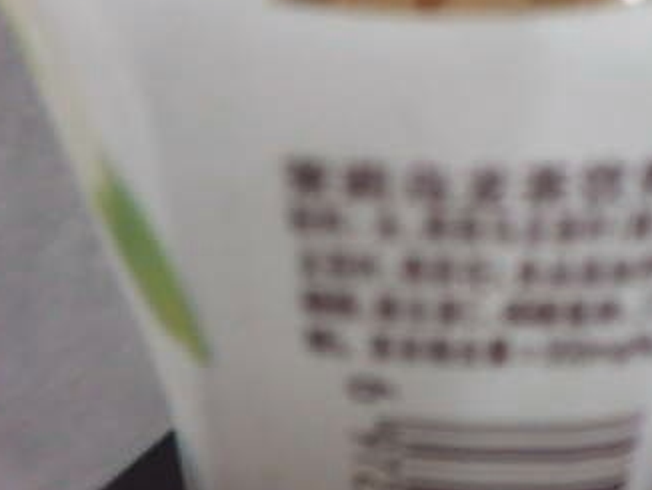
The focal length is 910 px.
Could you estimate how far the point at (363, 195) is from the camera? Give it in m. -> 0.147
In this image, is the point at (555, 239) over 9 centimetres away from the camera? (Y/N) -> Y.
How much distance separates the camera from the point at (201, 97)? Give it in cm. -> 18.5
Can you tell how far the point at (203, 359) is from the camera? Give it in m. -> 0.151
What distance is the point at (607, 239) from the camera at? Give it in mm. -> 165
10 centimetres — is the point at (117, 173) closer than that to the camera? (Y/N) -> N.
